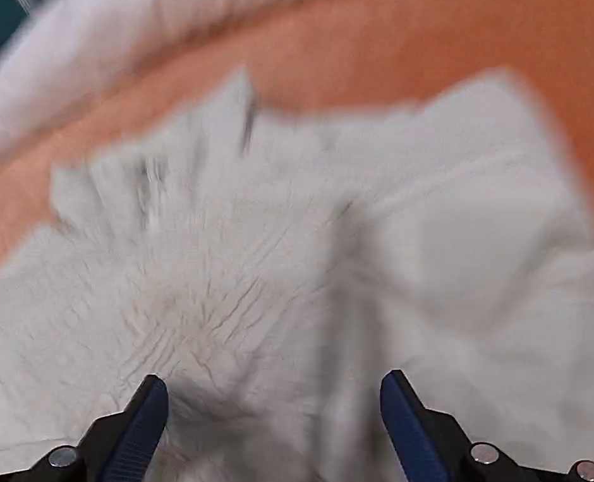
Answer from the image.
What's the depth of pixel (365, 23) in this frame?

That's 38.6cm.

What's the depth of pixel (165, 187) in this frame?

That's 26.3cm.

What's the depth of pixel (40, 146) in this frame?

That's 63.6cm.

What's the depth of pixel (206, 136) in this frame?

That's 27.5cm.

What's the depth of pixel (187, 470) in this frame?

That's 13.3cm.

